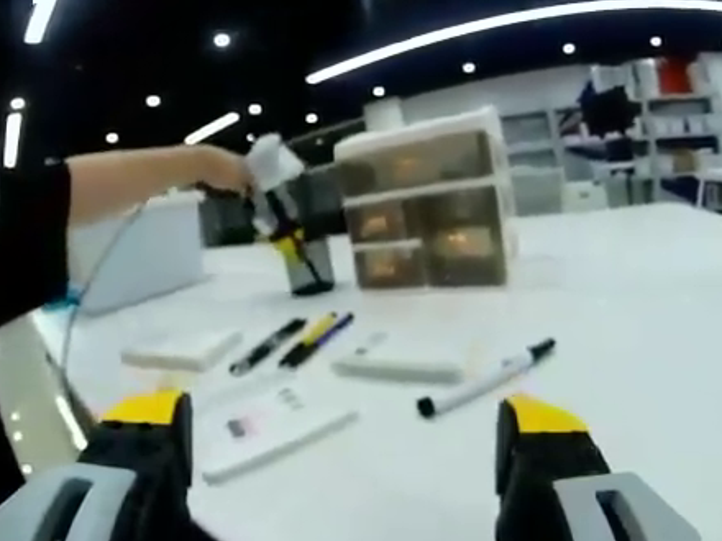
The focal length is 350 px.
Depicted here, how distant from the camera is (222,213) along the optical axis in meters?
5.575

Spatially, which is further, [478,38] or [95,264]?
[478,38]

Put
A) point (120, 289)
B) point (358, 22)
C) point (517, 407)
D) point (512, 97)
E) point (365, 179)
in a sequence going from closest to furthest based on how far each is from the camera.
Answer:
point (517, 407) → point (365, 179) → point (120, 289) → point (358, 22) → point (512, 97)

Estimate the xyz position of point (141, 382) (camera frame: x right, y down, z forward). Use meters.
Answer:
(-0.231, 0.126, 0.305)

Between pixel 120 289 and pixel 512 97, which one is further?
pixel 512 97

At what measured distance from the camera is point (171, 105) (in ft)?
12.700

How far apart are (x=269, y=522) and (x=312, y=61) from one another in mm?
4493

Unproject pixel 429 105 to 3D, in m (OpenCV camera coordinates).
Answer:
(1.155, -2.713, 5.230)

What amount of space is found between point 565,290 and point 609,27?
521.1cm

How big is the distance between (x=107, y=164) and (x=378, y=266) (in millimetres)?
404

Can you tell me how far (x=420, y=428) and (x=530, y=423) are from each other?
0.129 metres

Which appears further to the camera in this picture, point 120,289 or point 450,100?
point 450,100

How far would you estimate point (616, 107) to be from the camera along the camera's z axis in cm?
205.0

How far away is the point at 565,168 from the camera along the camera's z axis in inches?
165.17

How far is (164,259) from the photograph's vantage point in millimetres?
772

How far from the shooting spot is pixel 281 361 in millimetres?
326

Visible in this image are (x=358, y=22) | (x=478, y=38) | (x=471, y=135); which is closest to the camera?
(x=471, y=135)

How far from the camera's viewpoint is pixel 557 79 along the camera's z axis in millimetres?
4153

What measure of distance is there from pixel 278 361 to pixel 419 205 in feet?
0.863

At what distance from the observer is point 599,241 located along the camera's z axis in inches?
21.85

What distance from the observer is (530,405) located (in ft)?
0.313

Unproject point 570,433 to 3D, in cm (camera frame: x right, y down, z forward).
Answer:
(5.9, 4.7, 7.7)

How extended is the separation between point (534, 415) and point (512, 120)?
5484 mm
